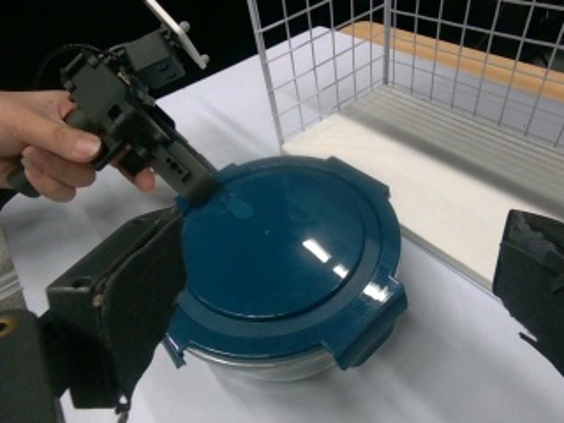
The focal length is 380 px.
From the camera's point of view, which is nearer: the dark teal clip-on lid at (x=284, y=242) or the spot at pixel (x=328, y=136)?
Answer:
the dark teal clip-on lid at (x=284, y=242)
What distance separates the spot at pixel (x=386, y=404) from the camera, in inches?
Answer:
8.3 inches
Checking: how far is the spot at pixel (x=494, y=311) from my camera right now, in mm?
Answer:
238 millimeters
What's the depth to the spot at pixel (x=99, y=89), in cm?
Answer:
24.5 centimeters
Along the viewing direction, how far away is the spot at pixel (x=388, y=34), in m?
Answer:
0.394 meters
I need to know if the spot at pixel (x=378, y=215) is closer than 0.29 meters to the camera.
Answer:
yep
